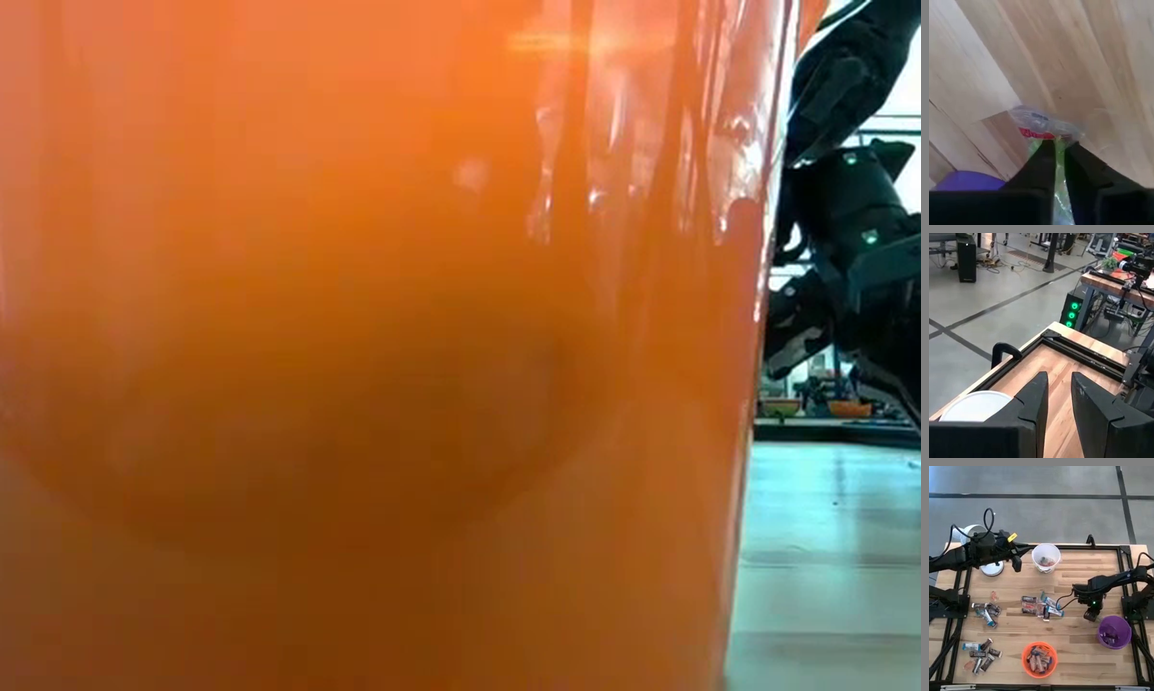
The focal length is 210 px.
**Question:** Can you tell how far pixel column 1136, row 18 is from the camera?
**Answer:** about 6.2 centimeters

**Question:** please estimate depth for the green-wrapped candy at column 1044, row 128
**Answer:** about 9.9 centimeters

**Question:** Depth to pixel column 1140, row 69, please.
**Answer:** about 7.0 centimeters

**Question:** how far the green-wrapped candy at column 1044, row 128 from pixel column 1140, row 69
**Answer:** about 4.8 centimeters

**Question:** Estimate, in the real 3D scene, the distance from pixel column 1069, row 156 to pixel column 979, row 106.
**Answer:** about 5.0 centimeters

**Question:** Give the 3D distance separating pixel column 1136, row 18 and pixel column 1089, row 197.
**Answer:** about 5.7 centimeters

